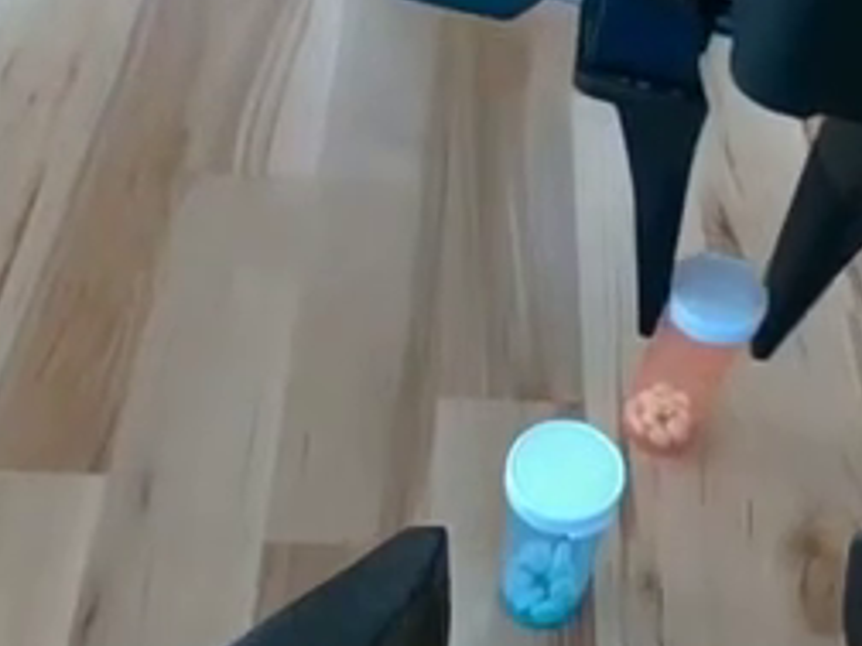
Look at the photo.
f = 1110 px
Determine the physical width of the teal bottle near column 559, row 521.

It's about 2.2 cm across.

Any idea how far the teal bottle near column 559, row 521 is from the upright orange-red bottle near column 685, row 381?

I get 7.5 cm.

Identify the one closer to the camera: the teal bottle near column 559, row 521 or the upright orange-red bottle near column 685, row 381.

The nearer one is the teal bottle.

